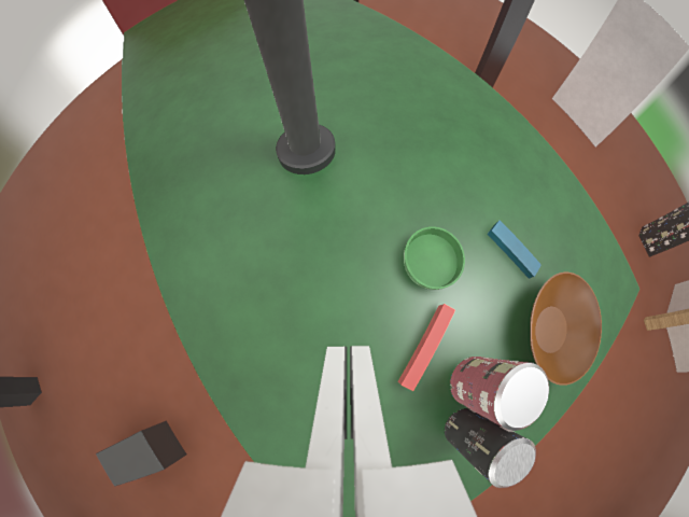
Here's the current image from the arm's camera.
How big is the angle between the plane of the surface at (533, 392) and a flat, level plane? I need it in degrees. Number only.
0
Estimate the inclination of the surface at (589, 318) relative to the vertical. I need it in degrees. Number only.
43
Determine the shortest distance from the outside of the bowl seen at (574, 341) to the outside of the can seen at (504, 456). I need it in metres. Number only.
0.089
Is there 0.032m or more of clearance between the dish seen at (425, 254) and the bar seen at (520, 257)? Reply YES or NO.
YES
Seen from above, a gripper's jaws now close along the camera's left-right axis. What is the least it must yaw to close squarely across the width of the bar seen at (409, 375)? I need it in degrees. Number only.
32
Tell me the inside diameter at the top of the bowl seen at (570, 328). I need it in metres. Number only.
0.153
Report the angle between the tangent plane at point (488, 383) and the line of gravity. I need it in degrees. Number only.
0
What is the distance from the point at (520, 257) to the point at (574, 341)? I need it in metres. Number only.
0.167
